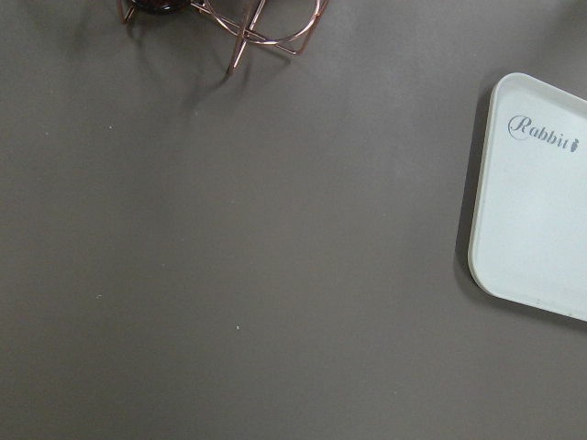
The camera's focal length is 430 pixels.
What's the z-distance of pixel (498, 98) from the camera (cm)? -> 41.4 centimeters
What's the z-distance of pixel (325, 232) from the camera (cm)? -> 35.1 centimeters
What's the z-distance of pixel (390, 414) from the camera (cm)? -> 34.3 centimeters
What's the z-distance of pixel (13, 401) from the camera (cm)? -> 27.5 centimeters
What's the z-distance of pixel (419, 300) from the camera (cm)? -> 36.5 centimeters
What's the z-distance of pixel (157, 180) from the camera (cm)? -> 32.0 centimeters
